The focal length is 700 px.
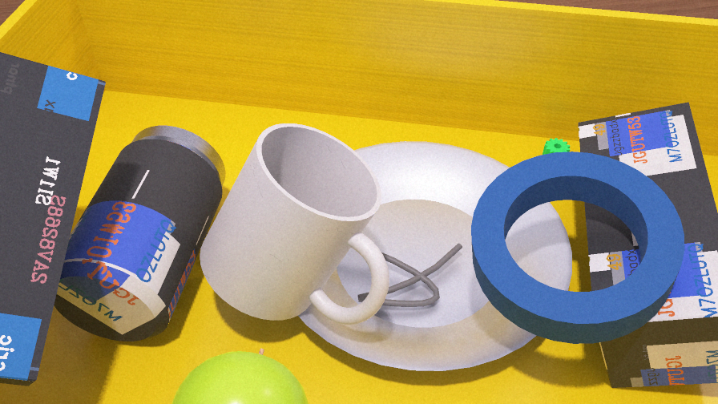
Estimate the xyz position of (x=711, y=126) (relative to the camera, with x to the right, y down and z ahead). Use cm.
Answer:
(27.8, -6.0, 55.2)

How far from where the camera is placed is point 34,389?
423 millimetres

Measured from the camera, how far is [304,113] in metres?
0.609

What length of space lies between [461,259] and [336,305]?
0.116 meters

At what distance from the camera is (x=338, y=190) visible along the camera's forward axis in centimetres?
43.7

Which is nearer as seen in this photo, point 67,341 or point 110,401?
point 110,401

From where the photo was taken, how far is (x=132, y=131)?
0.591 m

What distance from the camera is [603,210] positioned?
438 millimetres

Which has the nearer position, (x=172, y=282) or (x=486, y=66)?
(x=172, y=282)

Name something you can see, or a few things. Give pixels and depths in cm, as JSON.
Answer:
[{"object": "jar", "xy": [141, 236], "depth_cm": 41.4}, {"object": "box", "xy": [616, 252], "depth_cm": 41.2}, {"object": "mug", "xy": [290, 238], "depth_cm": 37.5}]

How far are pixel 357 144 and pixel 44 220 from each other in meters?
0.289

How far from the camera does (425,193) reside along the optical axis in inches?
20.95

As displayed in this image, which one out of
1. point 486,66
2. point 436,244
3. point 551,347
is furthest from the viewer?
point 486,66

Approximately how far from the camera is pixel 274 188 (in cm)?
36.4

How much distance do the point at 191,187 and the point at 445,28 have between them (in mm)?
225

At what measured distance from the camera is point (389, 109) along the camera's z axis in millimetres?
593

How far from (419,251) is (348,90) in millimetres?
165

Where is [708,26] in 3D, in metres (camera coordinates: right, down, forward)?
(0.247, -0.124, 0.494)
